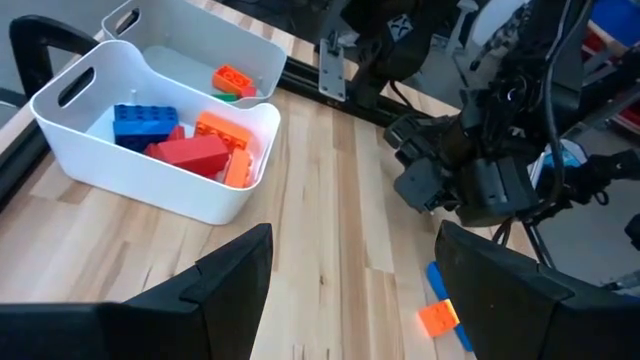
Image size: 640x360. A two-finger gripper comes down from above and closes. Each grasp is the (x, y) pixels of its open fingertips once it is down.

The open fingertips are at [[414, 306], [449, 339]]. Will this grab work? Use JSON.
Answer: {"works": true}

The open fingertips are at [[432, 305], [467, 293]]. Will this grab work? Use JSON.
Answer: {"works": false, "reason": "finger_hits_object"}

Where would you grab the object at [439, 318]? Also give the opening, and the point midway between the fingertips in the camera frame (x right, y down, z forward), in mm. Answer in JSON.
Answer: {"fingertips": [[412, 295], [452, 348]], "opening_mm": 73, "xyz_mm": [132, 167, 389]}

